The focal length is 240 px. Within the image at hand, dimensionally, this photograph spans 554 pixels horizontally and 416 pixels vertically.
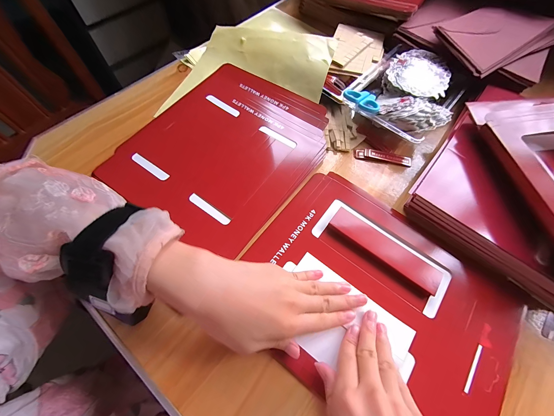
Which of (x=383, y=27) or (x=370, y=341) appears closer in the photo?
(x=370, y=341)

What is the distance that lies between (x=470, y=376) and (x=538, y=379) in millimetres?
64

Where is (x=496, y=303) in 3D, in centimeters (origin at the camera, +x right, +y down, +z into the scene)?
(22.2, 9.6, 24.0)

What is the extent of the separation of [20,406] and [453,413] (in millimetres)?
360

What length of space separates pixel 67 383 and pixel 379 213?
0.396m

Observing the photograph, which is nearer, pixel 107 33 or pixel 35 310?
pixel 35 310

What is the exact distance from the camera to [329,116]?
1.118 ft

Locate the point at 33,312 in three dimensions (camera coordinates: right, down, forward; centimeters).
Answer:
(-21.0, 9.0, 20.5)

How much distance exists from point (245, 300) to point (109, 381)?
0.848ft

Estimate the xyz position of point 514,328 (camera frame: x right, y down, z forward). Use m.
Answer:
(0.232, 0.117, 0.232)

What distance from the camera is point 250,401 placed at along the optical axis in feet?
0.649

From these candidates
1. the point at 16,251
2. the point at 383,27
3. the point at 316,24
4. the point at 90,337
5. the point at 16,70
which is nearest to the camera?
the point at 16,251

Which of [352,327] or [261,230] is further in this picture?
[261,230]

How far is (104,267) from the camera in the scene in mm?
171

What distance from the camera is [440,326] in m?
0.229

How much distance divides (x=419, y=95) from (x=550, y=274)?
0.246 metres

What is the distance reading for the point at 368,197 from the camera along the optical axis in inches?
11.60

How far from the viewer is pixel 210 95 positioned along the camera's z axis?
0.349m

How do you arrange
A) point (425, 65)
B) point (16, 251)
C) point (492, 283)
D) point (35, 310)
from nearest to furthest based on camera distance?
point (16, 251)
point (35, 310)
point (492, 283)
point (425, 65)

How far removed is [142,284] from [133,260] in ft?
0.059

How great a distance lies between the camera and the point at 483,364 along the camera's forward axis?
215 millimetres

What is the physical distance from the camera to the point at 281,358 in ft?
0.695

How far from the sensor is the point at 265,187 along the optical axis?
0.283 m
